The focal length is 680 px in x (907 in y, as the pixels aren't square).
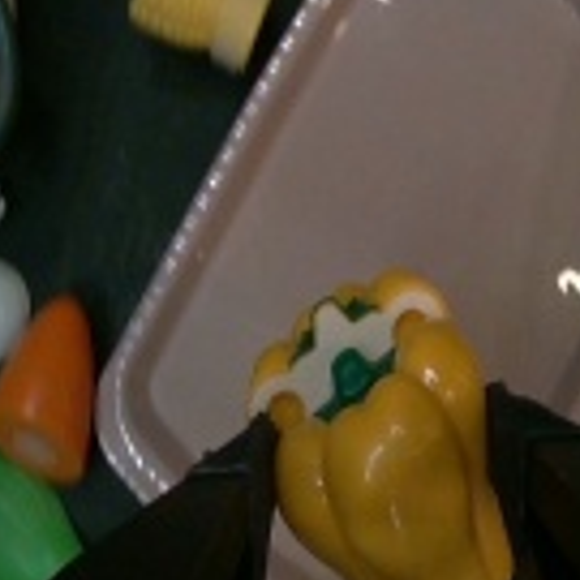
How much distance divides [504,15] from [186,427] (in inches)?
6.76

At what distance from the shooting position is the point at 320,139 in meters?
0.263

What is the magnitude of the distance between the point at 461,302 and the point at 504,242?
2.5 cm

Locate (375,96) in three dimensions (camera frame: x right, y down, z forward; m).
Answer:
(0.034, -0.056, 0.263)

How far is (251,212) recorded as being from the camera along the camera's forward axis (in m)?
0.264

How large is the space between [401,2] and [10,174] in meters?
0.157

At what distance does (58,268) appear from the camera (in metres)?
0.266

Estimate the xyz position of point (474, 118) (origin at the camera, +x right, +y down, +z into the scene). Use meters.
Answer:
(0.073, -0.051, 0.262)

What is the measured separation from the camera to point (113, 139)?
26.7 cm

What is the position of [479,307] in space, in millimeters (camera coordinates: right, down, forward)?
(75, 5, 260)

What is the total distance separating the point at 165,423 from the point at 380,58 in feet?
0.433

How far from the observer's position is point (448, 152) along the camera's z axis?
262mm

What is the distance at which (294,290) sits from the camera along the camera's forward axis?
26.0 cm

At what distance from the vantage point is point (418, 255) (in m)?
0.260

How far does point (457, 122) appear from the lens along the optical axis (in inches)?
10.33

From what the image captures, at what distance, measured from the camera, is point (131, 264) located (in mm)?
266

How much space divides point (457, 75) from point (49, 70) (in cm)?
15.6

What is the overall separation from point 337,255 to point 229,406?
59mm
